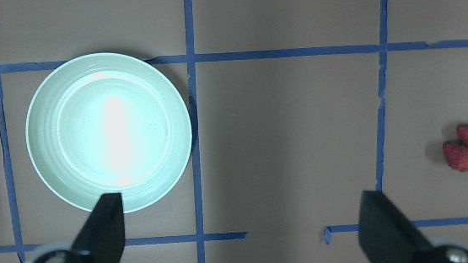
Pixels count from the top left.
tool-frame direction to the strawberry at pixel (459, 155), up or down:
Down.
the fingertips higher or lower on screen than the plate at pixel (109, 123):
Lower.
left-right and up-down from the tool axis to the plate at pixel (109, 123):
Left 6 inches, down 2 inches.
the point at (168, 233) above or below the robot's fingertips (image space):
Below.
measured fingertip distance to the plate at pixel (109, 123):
14 inches.
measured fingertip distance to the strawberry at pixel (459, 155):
18 inches.
